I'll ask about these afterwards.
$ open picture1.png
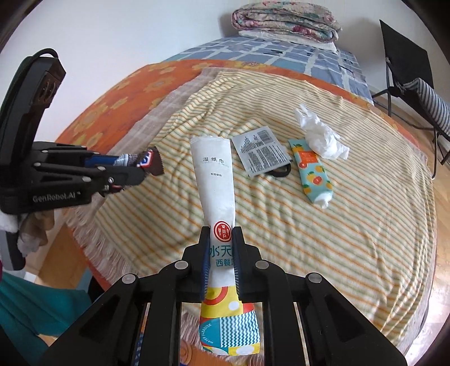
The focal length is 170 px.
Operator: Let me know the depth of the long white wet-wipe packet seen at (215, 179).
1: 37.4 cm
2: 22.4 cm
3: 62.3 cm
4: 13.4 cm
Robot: 4
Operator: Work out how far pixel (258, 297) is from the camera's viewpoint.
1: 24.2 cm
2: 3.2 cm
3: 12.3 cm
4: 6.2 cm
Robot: 4
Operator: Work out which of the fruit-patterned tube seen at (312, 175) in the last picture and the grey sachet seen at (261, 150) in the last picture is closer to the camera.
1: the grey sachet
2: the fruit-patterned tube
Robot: 2
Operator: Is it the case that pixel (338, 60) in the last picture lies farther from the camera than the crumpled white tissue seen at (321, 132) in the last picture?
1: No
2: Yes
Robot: 2
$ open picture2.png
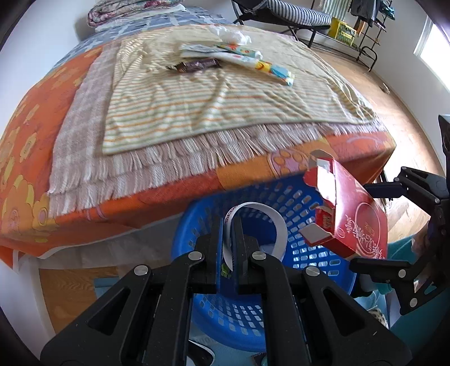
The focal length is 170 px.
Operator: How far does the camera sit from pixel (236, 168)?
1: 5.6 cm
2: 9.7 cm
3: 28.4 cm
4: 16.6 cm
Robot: 4
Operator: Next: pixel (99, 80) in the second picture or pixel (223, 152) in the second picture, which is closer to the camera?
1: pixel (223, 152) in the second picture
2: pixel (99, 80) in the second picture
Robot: 1
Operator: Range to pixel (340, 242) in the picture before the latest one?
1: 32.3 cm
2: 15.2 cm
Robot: 2
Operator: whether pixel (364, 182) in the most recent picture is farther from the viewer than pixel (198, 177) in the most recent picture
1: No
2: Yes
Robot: 2
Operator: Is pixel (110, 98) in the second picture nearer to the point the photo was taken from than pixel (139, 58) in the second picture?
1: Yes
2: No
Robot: 1
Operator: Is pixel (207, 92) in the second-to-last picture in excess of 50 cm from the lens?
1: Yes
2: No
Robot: 2
